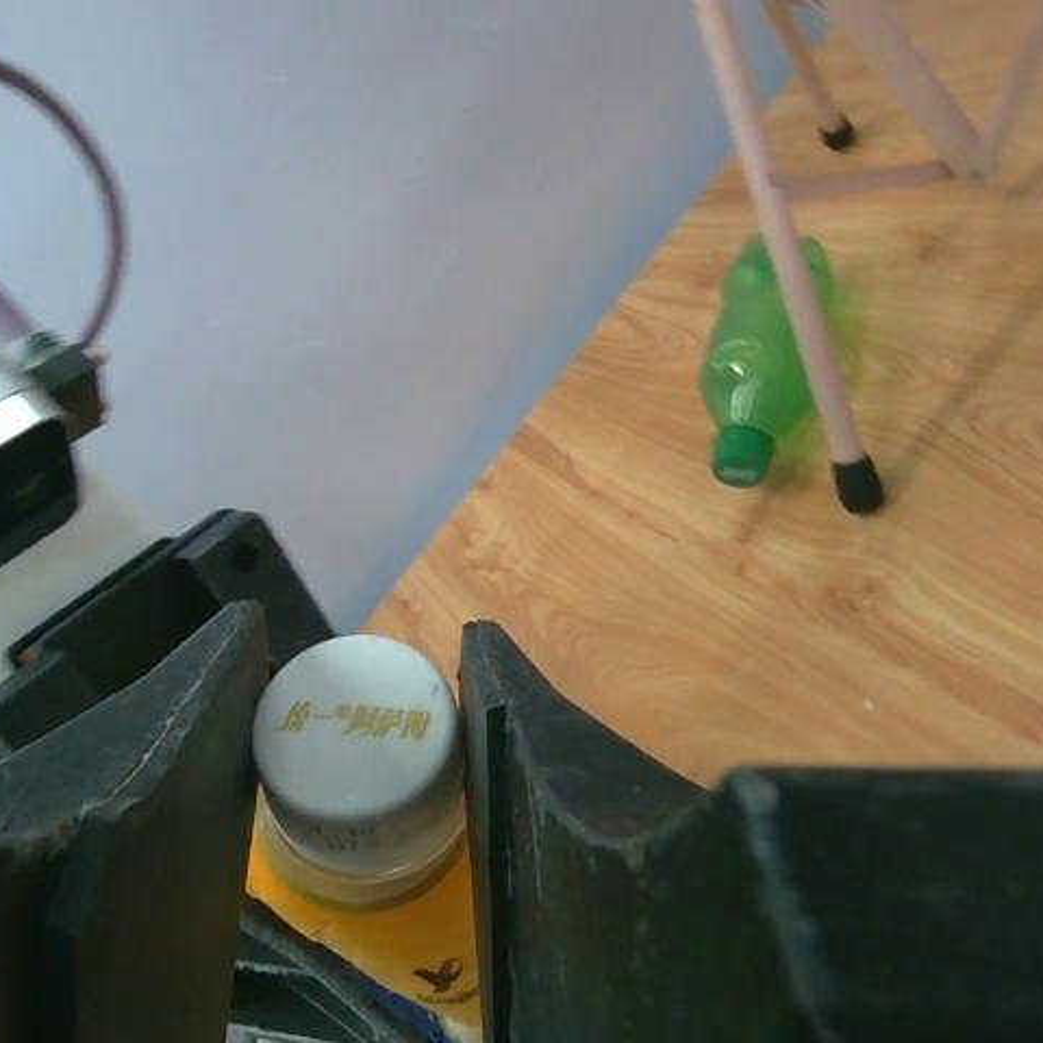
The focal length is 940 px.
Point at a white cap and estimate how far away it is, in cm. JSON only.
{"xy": [355, 733], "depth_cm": 12.7}
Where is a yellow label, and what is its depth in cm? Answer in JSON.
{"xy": [407, 944], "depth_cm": 14.0}
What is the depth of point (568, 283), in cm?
80.0
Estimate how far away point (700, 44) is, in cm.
77.1
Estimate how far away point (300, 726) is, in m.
0.128
